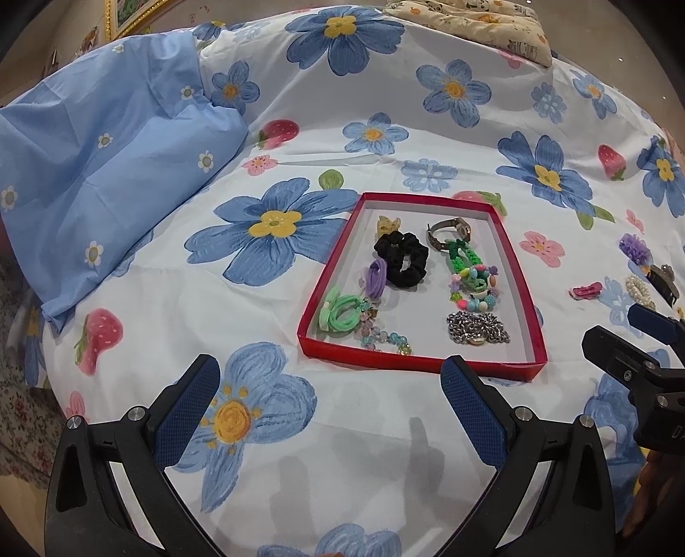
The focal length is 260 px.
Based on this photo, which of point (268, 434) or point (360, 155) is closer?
point (268, 434)

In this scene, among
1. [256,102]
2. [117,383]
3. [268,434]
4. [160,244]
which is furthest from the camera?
[256,102]

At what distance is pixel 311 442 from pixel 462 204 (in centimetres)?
38.3

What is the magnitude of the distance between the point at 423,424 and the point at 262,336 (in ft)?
0.52

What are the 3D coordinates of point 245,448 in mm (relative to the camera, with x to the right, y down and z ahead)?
(-49, 97, 126)

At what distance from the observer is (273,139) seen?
0.59 metres

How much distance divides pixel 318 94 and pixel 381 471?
672 mm

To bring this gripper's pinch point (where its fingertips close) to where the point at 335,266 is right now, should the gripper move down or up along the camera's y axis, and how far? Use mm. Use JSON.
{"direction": "up", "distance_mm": 51}

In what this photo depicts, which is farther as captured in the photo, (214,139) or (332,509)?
(214,139)

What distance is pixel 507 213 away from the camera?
0.35m

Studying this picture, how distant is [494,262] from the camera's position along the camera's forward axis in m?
0.28

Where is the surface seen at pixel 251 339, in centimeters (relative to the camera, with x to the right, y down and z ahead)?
(-7.0, 5.1, 22.4)

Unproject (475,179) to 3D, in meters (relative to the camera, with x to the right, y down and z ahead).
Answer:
(0.279, -0.196, 0.426)

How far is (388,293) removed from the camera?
0.27 m

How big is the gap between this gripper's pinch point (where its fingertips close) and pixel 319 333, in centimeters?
10.5

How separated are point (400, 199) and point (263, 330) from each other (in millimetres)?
291

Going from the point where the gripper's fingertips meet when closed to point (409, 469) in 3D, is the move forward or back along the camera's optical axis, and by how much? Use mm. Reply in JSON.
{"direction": "back", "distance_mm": 18}

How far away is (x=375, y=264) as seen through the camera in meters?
0.28

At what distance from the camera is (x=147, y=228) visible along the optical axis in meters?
0.41

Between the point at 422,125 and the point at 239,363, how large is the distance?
23.03 inches

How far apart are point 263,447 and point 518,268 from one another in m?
0.29

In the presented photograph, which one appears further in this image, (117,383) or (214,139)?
(214,139)

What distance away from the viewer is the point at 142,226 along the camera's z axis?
0.40 meters

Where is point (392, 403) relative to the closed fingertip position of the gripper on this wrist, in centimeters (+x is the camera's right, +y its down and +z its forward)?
(3.8, 3.8, 1.4)

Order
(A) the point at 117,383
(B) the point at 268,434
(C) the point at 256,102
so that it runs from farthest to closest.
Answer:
(C) the point at 256,102 > (A) the point at 117,383 > (B) the point at 268,434

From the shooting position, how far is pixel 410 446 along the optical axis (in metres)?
0.12

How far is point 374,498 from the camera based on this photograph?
10.3cm
